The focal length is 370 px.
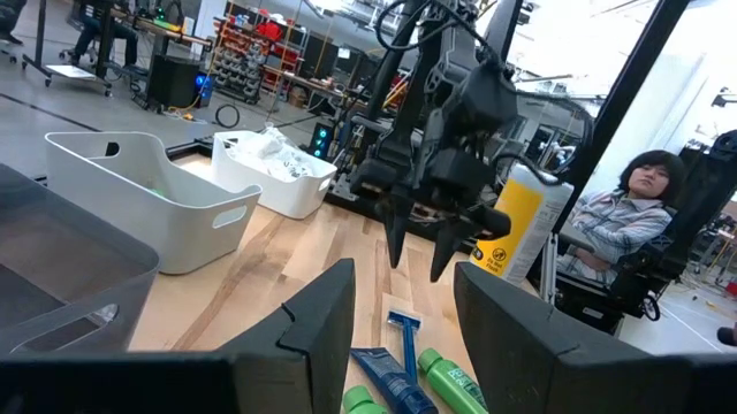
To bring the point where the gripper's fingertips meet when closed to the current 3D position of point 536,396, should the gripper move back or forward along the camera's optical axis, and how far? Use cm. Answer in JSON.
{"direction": "back", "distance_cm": 4.5}

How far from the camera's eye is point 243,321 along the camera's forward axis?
14.49 inches

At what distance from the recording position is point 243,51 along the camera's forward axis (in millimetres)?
3956

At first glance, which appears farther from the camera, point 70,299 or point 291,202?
point 291,202

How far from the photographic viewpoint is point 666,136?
138.98 inches

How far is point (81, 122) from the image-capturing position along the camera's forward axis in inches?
105.10

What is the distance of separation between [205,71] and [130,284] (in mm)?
3966

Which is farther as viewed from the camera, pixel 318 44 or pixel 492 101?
pixel 318 44

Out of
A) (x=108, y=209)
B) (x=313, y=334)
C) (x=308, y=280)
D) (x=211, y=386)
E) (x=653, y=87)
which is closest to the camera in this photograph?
(x=211, y=386)

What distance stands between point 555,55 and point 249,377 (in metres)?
4.686

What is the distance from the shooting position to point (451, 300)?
0.563 meters

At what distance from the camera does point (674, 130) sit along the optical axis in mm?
3510

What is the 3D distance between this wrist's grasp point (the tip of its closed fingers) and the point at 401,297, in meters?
0.424

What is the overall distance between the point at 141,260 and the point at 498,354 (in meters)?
0.273

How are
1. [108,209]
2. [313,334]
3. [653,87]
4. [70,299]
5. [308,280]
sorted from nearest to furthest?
[313,334] → [70,299] → [108,209] → [308,280] → [653,87]

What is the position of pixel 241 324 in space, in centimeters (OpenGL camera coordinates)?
(-12.8, -11.2, -36.4)

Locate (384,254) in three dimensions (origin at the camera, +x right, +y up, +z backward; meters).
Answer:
(0.021, -0.075, -0.635)

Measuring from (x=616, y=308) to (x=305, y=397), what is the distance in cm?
100.7

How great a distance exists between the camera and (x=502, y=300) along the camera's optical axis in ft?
0.258

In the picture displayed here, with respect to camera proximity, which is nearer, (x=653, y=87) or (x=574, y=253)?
(x=574, y=253)

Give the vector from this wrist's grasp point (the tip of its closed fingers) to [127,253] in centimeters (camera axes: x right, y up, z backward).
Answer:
(-19.1, -1.3, -16.4)

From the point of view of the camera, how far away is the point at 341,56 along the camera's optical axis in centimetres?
406.1

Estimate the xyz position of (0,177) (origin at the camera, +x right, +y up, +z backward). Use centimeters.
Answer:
(-29.5, 2.6, -29.4)

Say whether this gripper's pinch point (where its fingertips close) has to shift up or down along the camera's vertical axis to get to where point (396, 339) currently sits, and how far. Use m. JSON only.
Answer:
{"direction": "down", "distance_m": 0.128}

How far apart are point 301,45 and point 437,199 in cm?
411.9

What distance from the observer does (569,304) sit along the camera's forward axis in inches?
33.49

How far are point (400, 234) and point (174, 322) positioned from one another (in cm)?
23.1
